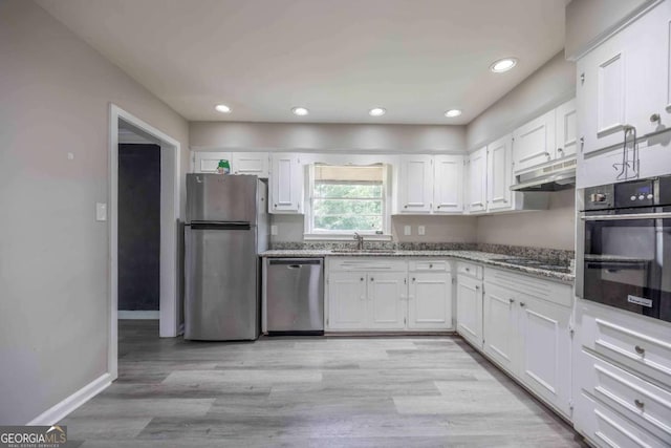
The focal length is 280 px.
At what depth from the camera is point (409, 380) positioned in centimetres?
220

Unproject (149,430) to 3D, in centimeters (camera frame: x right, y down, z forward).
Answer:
(-110, 122, 167)

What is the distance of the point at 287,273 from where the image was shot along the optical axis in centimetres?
306

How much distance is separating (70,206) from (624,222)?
307 cm

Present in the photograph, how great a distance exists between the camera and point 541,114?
221 centimetres

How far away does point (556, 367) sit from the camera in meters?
1.72

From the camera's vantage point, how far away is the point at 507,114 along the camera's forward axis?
2.63 m

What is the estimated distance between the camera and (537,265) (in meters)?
2.06

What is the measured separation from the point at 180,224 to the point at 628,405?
3.69 meters

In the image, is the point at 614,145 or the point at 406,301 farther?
the point at 406,301

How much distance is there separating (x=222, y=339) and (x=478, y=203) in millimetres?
3121

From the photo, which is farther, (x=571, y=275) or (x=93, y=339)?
(x=93, y=339)

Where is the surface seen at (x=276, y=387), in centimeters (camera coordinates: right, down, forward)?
(-44, 122, 210)

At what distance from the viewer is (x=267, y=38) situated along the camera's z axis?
6.17 feet

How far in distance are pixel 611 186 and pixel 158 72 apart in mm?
3138

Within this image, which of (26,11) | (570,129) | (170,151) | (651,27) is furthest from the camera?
(170,151)

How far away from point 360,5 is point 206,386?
2749 millimetres

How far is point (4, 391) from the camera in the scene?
146 centimetres

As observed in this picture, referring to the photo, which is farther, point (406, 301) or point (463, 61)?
point (406, 301)

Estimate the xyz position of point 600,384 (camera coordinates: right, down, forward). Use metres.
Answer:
(1.33, 0.81, 1.42)

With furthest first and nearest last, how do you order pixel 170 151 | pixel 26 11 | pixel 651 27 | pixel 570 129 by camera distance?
pixel 170 151
pixel 570 129
pixel 26 11
pixel 651 27

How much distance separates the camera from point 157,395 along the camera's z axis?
201cm

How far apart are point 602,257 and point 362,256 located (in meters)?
2.00
